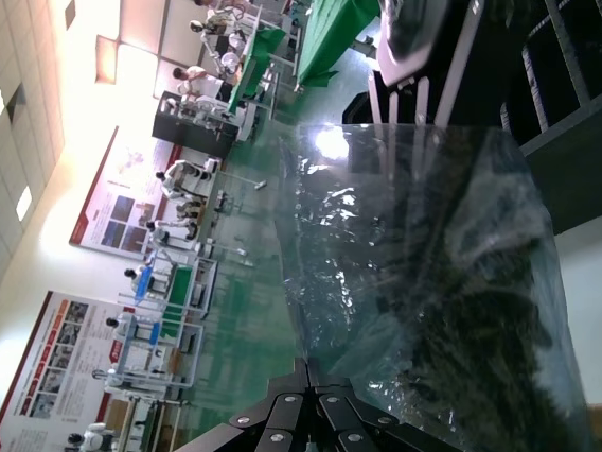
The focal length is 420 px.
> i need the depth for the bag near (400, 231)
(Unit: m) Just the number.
0.192
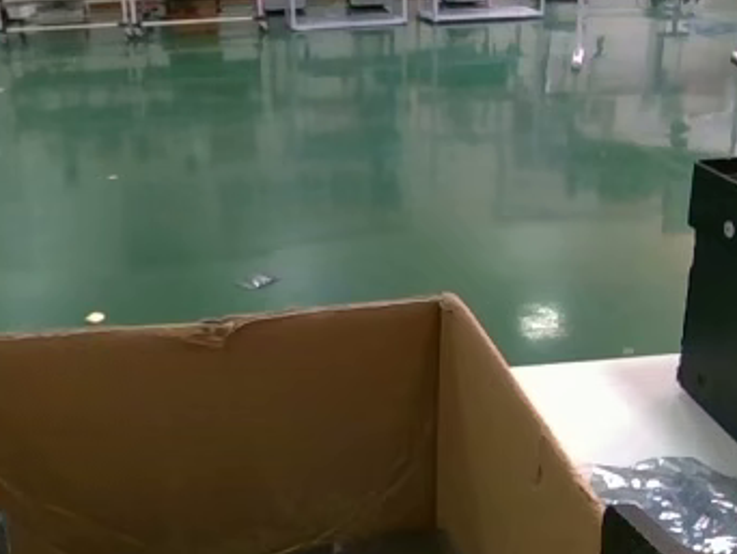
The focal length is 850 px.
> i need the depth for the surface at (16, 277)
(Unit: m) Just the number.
2.528
